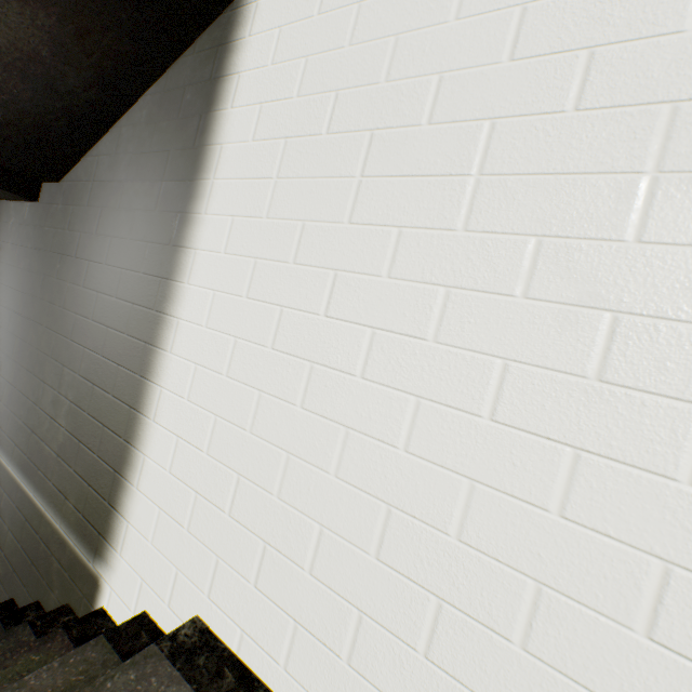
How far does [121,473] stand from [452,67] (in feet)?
7.16

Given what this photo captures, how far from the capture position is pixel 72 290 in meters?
2.19

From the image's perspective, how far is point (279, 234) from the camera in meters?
1.37

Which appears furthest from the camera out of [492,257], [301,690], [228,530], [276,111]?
[276,111]

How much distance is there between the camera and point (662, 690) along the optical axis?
0.71 m

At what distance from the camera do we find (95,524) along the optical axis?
70.3 inches

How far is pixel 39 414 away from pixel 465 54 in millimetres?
2947

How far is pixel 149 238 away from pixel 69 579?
1.87 m

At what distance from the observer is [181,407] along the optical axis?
155 centimetres

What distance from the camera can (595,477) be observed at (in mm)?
797

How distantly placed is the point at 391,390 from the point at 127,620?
1516mm

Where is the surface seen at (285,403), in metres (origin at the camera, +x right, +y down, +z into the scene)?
(-0.22, 0.21, 1.26)

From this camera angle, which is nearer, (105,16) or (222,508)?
(222,508)

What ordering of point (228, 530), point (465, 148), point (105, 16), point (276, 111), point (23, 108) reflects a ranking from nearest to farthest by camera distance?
point (465, 148), point (228, 530), point (276, 111), point (105, 16), point (23, 108)

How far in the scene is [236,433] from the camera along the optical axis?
137 cm

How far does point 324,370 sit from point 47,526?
212 centimetres

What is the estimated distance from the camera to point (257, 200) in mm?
1446

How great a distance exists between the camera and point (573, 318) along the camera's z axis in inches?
33.5

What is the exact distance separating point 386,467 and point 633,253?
2.74 ft

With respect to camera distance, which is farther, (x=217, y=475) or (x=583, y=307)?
(x=217, y=475)

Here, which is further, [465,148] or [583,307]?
[465,148]

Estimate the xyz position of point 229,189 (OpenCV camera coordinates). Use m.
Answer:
(-0.52, -0.70, 1.54)

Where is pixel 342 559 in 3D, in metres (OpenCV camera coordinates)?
(-0.01, 0.67, 1.09)
